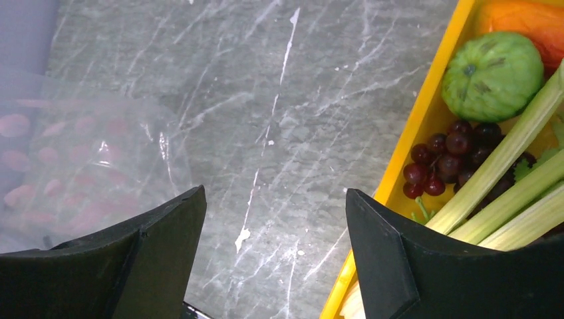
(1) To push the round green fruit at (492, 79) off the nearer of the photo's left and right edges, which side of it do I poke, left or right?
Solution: left
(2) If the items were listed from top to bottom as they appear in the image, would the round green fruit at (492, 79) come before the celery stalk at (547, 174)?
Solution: yes
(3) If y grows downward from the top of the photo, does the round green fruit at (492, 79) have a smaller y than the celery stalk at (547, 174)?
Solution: yes
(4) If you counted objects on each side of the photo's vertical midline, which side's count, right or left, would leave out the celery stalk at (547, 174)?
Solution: left
